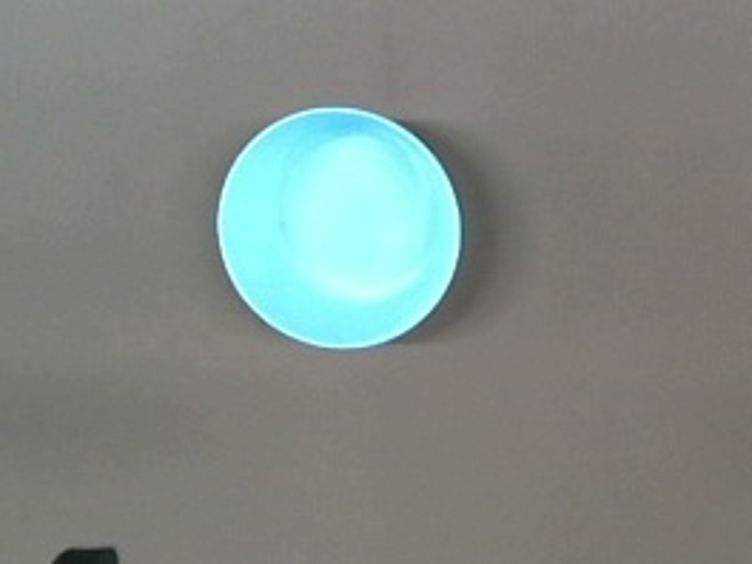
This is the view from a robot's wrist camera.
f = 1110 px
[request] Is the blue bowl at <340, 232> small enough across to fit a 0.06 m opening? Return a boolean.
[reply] false
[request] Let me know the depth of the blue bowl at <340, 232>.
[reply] I'd say 57.3 cm.
